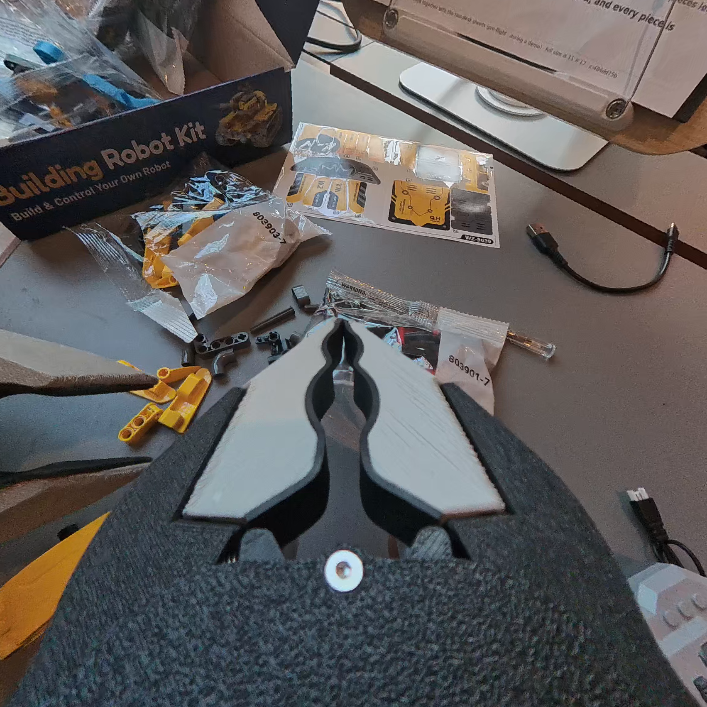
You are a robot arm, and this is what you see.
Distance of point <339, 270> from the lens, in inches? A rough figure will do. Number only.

10

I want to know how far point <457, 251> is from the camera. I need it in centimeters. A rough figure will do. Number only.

27

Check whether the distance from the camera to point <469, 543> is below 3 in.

yes

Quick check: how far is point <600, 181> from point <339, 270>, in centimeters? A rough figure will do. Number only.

28

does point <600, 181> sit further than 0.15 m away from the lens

yes

